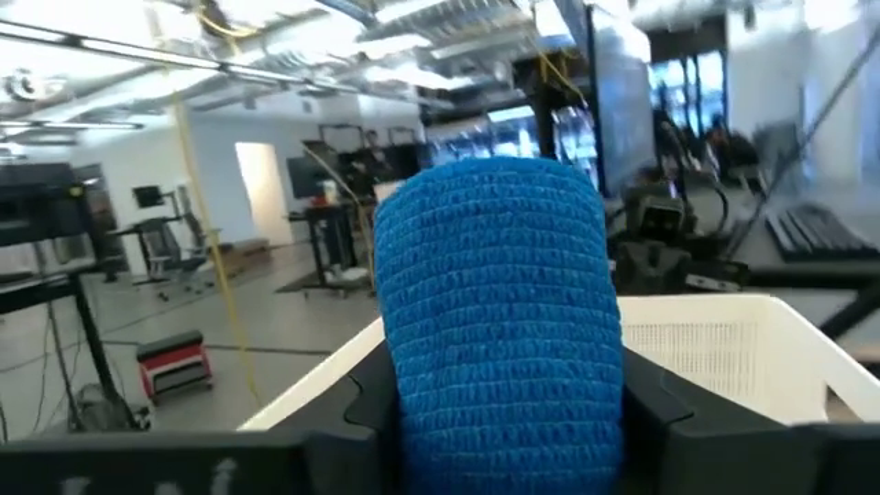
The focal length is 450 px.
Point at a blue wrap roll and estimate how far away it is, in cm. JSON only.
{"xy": [498, 319], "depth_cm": 6.8}
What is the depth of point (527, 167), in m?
0.077
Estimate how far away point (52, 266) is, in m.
2.109
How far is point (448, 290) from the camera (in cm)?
7.1
